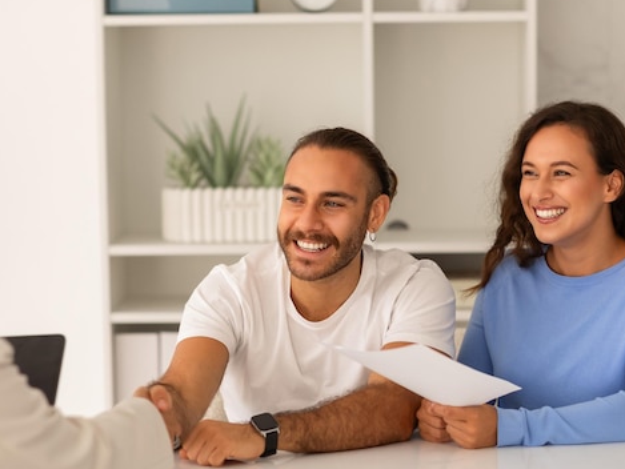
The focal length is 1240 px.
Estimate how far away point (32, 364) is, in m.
1.784
